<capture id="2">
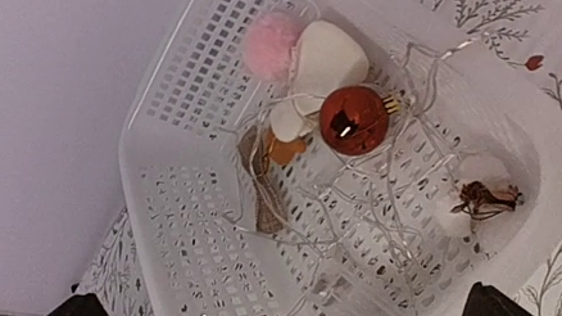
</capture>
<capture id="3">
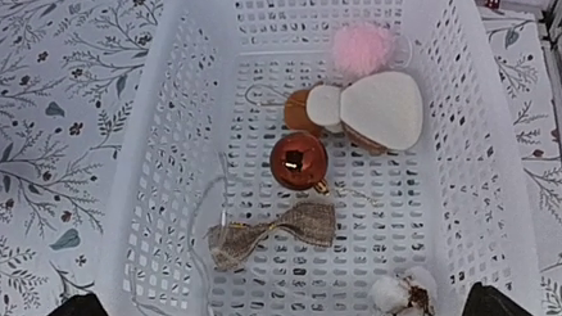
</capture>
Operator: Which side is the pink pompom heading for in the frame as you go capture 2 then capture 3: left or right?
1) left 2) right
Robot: 2
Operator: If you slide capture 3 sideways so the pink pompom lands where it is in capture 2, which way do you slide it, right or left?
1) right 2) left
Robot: 2
